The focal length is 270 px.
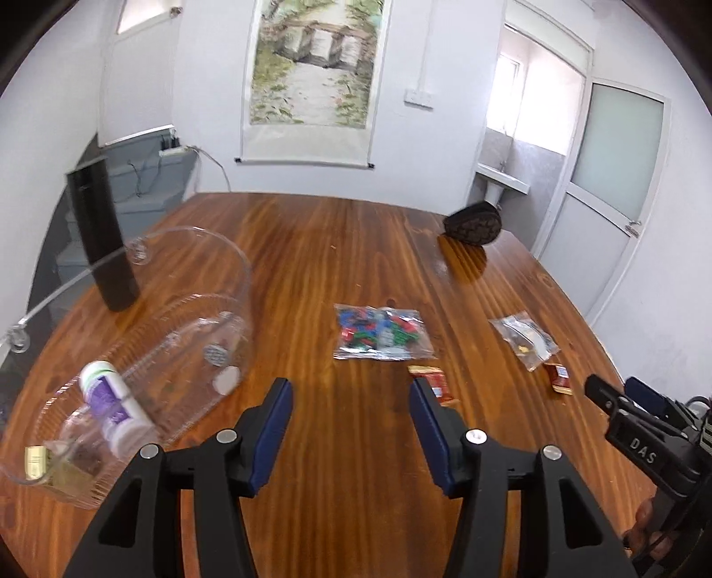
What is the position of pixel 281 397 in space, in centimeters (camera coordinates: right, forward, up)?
(-2.7, 9.9, -3.3)

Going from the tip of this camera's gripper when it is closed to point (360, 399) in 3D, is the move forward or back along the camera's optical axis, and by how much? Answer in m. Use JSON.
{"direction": "forward", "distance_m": 0.128}

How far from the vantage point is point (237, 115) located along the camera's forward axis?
112.7 cm

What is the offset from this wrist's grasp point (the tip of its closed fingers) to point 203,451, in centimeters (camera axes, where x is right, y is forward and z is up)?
(-4.3, -6.7, -0.6)

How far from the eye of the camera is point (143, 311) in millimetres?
296

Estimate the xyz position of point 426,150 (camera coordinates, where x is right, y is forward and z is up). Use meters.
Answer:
(0.432, 1.329, 0.919)

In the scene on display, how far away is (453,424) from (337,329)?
252 millimetres

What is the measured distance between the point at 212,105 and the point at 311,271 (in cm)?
144.8

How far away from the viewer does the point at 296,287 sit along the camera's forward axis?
0.378 meters

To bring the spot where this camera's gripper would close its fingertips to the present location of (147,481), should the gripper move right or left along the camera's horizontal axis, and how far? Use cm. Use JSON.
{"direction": "left", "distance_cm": 5.4}

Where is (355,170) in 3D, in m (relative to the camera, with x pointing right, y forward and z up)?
(0.027, 1.403, 0.798)

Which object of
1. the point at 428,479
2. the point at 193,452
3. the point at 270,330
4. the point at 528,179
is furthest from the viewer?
the point at 528,179

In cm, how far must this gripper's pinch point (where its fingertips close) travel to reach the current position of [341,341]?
17.9

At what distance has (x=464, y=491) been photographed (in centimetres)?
6.1

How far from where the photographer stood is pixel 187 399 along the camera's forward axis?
0.625ft

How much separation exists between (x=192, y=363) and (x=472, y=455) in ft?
0.628

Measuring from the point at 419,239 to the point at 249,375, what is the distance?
440mm

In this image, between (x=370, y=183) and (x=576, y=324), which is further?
(x=370, y=183)

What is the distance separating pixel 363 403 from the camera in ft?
0.842

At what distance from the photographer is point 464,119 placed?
3.903ft

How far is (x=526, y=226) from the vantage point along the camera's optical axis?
6.232 feet

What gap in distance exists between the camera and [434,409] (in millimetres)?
89

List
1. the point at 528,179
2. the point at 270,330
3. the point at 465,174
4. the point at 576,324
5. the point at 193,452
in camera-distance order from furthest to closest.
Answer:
the point at 528,179 → the point at 465,174 → the point at 576,324 → the point at 270,330 → the point at 193,452

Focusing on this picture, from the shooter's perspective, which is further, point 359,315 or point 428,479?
point 359,315

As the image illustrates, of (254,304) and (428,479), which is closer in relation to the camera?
(428,479)

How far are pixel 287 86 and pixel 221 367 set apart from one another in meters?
1.502

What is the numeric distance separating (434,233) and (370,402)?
470 mm
